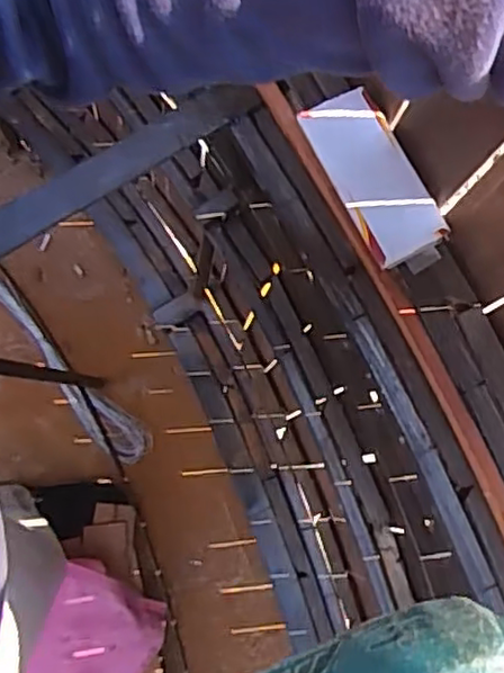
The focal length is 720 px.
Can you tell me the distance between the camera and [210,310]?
1100 millimetres

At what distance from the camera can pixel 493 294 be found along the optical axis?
1.625 feet

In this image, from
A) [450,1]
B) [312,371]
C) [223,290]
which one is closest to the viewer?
[450,1]

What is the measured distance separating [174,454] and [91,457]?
0.491 ft

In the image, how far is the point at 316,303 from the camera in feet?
2.57

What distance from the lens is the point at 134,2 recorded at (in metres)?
0.24

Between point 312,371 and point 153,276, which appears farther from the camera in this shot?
point 153,276

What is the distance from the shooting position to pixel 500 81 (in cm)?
20.5

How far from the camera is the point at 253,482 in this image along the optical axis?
3.627 feet

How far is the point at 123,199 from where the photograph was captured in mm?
1136

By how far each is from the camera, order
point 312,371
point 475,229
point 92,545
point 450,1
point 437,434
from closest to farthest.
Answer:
point 450,1
point 475,229
point 437,434
point 312,371
point 92,545

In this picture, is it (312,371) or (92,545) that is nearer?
(312,371)

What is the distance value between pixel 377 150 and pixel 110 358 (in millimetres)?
1008

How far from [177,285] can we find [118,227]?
0.14 m

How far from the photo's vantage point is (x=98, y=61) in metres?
0.27

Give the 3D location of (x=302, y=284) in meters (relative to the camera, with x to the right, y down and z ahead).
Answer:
(0.055, -0.058, 0.782)

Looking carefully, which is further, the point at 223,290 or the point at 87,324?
the point at 87,324

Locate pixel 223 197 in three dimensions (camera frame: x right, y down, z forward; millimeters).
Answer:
(-32, -154, 788)

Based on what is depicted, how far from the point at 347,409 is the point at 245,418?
1.103ft

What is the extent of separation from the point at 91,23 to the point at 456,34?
13.2 centimetres

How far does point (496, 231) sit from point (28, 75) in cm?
29.9

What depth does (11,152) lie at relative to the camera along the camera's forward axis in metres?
1.48

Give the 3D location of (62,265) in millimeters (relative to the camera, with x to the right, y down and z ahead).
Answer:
(-372, -144, 1444)
